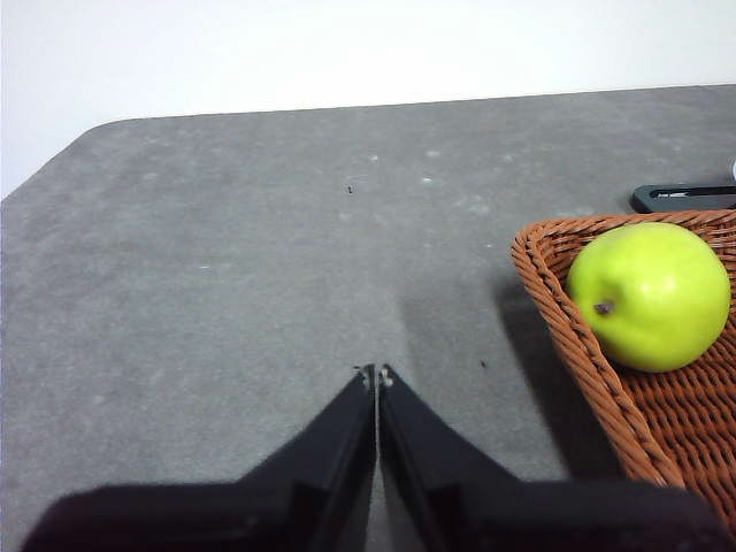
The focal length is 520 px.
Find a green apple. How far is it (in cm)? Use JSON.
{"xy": [650, 294], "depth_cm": 23.0}
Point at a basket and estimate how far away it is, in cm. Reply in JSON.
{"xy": [575, 334], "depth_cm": 22.2}
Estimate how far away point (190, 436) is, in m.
0.262
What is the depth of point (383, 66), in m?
0.683
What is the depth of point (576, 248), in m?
0.300
